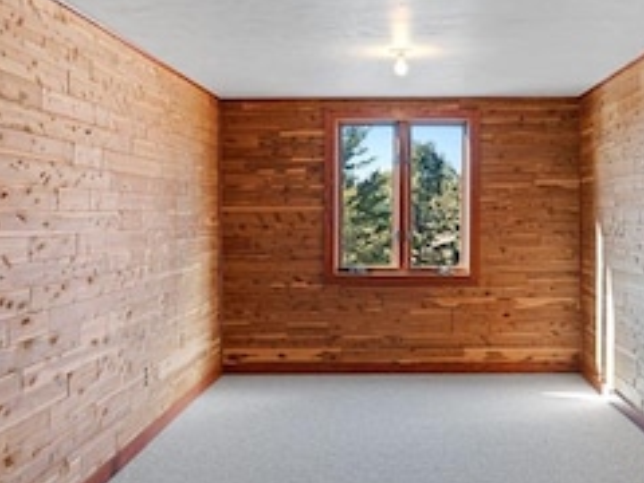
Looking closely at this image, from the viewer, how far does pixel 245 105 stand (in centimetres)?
615

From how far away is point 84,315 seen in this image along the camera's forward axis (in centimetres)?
362

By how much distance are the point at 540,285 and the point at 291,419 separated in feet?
8.45

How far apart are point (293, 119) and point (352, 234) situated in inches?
46.2

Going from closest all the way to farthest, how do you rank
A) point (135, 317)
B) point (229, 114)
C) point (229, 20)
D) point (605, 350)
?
1. point (229, 20)
2. point (135, 317)
3. point (605, 350)
4. point (229, 114)

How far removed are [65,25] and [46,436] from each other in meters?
1.92

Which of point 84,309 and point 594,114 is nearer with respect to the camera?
point 84,309

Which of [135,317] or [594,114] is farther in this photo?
[594,114]

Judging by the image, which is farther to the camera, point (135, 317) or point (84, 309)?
point (135, 317)

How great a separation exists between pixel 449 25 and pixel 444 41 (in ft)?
1.13

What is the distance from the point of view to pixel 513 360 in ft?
19.4

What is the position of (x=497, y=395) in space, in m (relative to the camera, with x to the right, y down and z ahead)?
(1.41, 1.20, 5.20)

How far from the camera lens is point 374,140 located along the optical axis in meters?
6.19

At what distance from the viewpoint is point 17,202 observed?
2.99m

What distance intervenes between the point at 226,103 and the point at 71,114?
2.79m

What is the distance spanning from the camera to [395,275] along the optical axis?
19.9 feet

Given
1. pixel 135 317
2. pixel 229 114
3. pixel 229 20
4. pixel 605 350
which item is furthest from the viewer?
pixel 229 114

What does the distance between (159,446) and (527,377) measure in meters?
3.12

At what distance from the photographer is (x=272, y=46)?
413 cm

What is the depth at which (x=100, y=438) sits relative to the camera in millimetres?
3800

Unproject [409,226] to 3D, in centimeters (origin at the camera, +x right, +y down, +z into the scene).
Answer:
(84, -14, 616)

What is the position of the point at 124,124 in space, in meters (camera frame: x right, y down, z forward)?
(-1.12, -0.70, 4.14)

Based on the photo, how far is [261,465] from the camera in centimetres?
393
